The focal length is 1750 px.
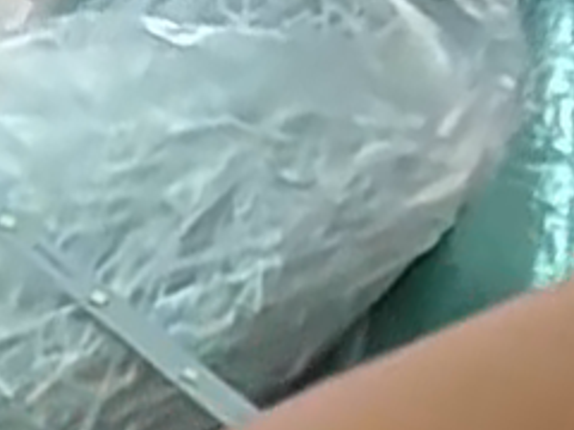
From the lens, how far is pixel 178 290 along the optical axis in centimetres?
50.2

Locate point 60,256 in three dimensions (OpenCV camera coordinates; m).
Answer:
(-0.064, 0.012, 0.496)

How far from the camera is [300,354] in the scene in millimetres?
533

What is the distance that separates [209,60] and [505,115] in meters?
0.099

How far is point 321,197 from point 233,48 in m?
0.054

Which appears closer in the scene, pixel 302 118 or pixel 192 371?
pixel 192 371

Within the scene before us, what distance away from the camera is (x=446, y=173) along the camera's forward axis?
1.828 feet

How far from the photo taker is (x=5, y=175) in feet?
1.677

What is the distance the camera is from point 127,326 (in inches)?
19.10

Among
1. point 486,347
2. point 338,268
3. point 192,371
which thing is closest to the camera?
point 486,347

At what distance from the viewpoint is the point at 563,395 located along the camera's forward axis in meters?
0.331

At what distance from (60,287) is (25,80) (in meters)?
0.088

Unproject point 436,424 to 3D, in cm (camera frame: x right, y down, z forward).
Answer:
(2.7, 3.8, 32.1)

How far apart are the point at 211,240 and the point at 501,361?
0.190 m

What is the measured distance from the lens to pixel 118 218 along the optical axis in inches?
20.18

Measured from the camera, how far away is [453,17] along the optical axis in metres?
0.620

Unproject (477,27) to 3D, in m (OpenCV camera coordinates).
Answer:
(0.067, -0.066, 0.612)

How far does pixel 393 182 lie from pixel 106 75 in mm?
95

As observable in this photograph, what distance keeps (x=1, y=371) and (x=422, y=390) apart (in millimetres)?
190

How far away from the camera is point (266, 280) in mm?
509

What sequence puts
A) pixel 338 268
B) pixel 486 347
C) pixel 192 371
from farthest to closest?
1. pixel 338 268
2. pixel 192 371
3. pixel 486 347

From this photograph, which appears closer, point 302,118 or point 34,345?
point 34,345
